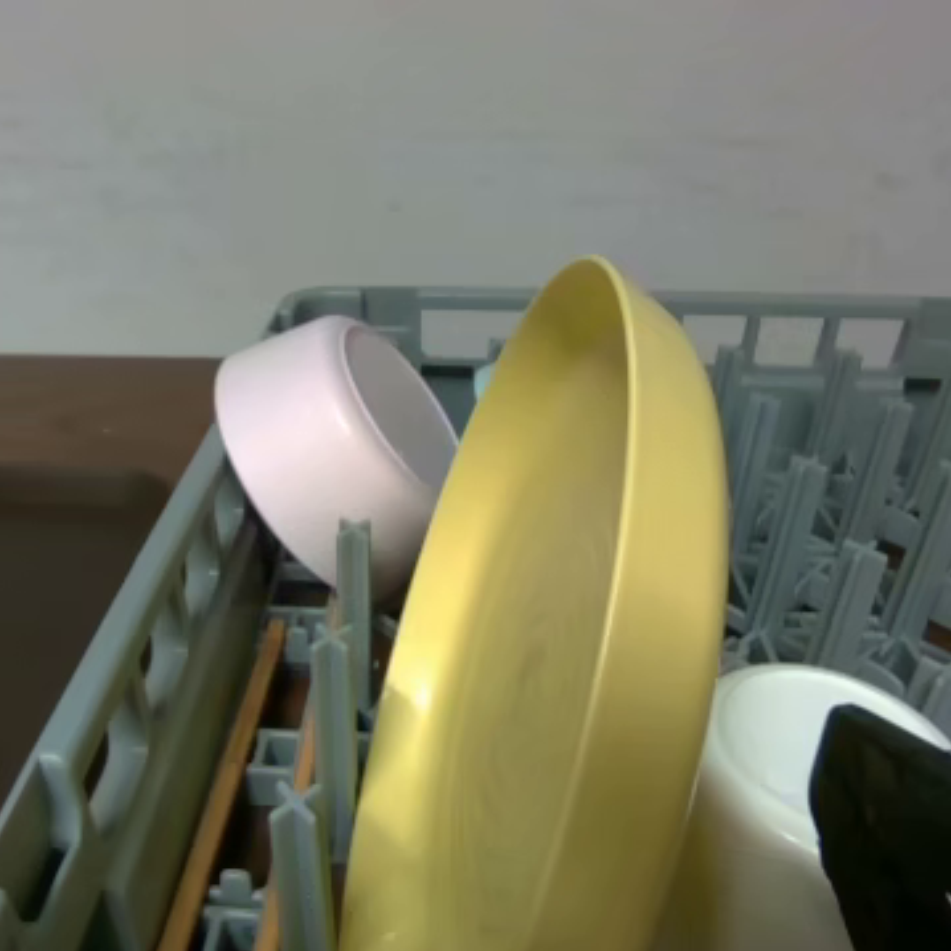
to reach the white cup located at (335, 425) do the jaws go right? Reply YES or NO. NO
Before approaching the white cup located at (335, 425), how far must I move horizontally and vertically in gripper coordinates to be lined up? left by 1.4cm; down by 4.0cm
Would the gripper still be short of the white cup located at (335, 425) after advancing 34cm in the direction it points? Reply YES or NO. NO
